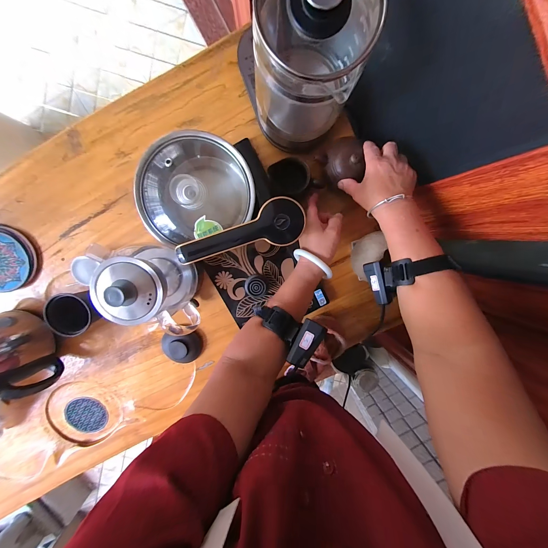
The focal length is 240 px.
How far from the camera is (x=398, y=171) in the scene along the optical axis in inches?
13.33

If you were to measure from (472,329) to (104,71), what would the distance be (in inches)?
58.75

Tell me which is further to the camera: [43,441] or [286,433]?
[43,441]

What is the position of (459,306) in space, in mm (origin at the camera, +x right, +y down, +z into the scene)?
(205, 36, 261)

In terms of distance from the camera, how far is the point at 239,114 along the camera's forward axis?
0.428 meters

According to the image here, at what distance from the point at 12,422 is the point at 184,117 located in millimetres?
731

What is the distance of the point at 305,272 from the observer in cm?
35.8

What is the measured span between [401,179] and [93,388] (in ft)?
2.332

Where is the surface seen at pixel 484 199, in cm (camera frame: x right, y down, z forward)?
(26.2, -9.3, 29.4)

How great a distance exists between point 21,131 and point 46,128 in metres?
0.118

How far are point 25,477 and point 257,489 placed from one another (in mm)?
734

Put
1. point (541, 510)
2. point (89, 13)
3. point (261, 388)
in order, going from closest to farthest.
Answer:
point (541, 510) < point (261, 388) < point (89, 13)

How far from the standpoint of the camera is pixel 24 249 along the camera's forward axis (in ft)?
1.406

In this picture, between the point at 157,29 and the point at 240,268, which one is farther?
the point at 157,29

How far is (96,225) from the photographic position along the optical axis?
1.486ft

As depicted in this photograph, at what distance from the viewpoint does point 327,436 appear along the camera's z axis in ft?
0.869

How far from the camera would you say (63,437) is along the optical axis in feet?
1.769

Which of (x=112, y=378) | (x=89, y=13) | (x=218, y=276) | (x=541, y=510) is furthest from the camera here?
(x=89, y=13)

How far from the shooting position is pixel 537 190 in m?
0.238

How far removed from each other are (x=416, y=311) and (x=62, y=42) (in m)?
1.548

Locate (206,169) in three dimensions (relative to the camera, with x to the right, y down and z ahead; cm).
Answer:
(-11.0, -17.2, 38.6)

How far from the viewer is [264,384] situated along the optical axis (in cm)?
31.6
